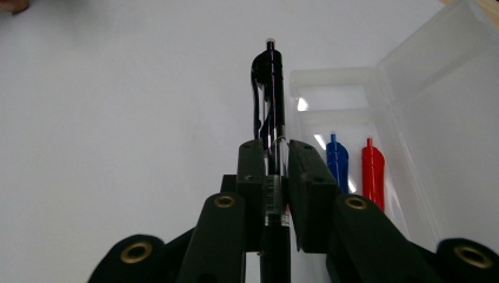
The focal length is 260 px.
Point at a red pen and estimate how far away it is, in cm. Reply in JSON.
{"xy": [372, 168], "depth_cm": 18.5}
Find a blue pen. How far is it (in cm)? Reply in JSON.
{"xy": [337, 159], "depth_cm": 18.8}
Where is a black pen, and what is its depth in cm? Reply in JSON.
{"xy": [268, 106], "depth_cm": 10.1}
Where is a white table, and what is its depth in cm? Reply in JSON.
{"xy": [118, 118], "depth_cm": 22.5}
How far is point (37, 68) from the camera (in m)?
0.256
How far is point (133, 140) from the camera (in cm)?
21.4
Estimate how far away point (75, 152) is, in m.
0.210
